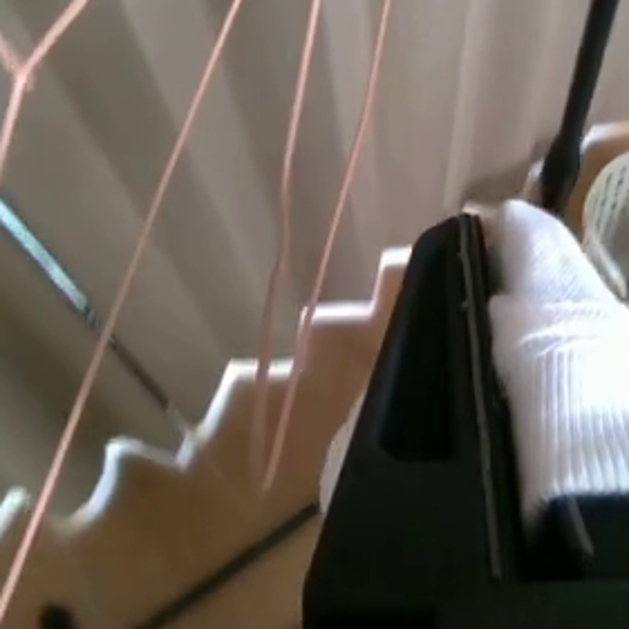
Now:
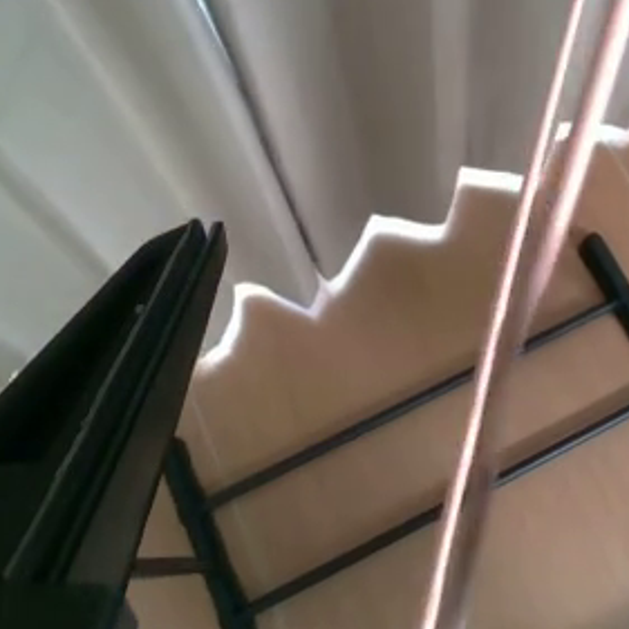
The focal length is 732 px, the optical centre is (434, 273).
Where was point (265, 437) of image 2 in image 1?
[143, 585]
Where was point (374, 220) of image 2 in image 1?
[233, 364]
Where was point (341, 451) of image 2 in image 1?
[217, 585]
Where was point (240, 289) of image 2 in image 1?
[112, 445]
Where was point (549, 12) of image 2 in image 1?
[330, 175]
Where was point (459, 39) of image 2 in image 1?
[262, 206]
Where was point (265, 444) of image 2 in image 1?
[144, 591]
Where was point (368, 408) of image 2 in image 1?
[239, 540]
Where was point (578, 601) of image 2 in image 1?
out of view
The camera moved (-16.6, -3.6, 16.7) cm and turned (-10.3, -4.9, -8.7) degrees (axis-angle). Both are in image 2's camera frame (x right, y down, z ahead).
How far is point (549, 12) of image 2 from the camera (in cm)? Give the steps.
Match in image 1: (330, 175)
Lens distortion: small
Without the rotation = (330, 175) rotated by (10.3, 4.9, 8.7) degrees = (417, 27)
Disparity in x = 417 - 549 = -132 px
Pixels from centre = 417 - 434 = -17 px
Depth = (focal length * move right - pixels from centre * move ahead) / disparity = (732 * (-16.6) - (-17) * 16.7) / (-132) = (-12151.2 - (-283.9)) / (-132) = -11867.3 / (-132) = 89.9 cm
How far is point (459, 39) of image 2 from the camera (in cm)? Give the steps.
Match in image 1: (262, 206)
Lens distortion: small
Without the rotation = (262, 206) rotated by (10.3, 4.9, 8.7) degrees = (344, 51)
Disparity in x = 344 - 459 = -115 px
Pixels from centre = 344 - 434 = -90 px
Depth = (focal length * move right - pixels from centre * move ahead) / disparity = (732 * (-16.6) - (-90) * 16.7) / (-115) = (-12151.2 - (-1503)) / (-115) = -10648.2 / (-115) = 92.6 cm
